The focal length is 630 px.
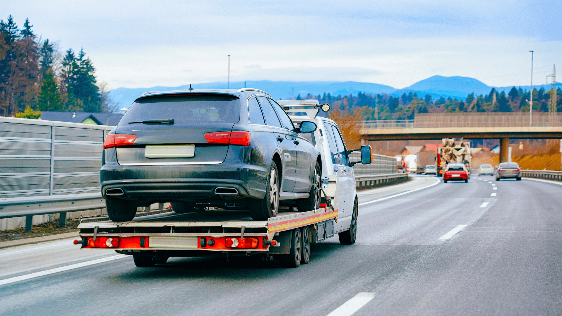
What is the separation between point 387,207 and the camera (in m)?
18.9

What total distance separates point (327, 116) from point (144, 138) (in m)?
53.6

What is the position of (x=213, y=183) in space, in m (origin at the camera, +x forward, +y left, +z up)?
(5.98, 0.64, -0.25)

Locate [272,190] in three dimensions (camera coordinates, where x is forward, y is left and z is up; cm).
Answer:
(677, 9, -35)

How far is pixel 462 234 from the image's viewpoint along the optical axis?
1134 cm

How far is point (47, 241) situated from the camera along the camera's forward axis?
9.73 meters

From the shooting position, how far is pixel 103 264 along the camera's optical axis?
7.69 meters

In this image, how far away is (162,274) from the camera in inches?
272

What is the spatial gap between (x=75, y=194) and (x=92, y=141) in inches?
76.5

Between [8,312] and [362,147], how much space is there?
22.2ft

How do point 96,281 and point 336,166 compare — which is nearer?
point 96,281

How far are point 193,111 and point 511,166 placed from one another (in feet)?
148

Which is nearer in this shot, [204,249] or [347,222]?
[204,249]

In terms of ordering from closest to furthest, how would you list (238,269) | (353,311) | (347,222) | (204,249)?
(353,311) → (204,249) → (238,269) → (347,222)

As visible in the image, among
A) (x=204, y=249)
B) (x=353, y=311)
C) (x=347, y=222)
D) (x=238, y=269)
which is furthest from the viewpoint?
(x=347, y=222)

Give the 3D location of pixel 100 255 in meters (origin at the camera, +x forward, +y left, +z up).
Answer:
(8.46, 2.42, -1.31)

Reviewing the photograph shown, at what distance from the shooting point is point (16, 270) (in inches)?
281

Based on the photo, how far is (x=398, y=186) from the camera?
36438 mm

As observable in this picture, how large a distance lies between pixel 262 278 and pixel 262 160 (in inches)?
49.0

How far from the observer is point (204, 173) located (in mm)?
5988

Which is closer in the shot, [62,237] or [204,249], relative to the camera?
[204,249]

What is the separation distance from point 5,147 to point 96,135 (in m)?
2.57

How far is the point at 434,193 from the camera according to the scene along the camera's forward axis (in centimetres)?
2755
